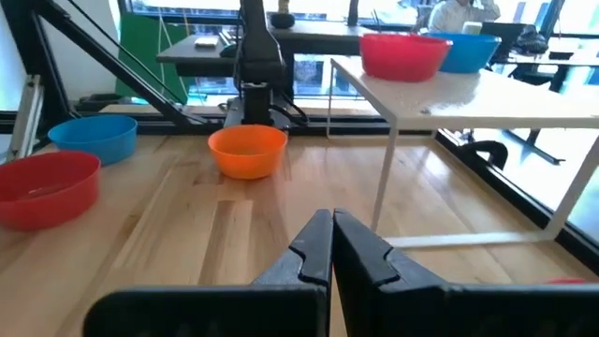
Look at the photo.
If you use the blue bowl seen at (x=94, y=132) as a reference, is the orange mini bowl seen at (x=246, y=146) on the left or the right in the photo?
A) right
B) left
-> A
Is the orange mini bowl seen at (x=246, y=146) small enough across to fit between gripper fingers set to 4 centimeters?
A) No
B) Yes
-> A
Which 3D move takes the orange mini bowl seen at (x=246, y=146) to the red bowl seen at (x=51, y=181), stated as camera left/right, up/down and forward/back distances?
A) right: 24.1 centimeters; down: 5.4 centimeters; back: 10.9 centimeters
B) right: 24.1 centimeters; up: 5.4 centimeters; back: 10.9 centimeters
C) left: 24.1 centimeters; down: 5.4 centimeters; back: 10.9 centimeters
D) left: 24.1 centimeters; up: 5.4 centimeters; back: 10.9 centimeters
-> C
